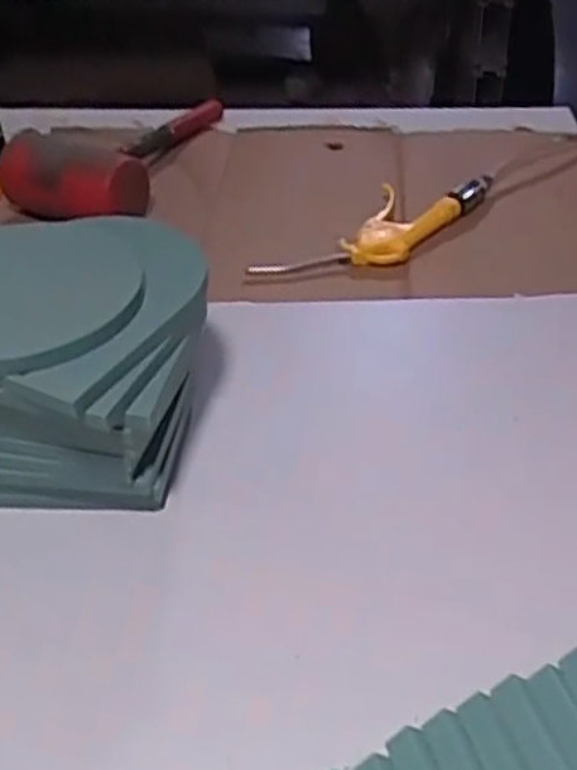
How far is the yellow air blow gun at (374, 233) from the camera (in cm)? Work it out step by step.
Opposite edges: (246, 274), (494, 179)
True size ≈ 26.3 cm
Size in pixels = √((494 - 246)² + (274 - 179)²) = 266 px
Focal length ≈ 880 px
Depth = focal length × true size / size in pixels = 880 × 26.3 / 266 = 87.0 cm
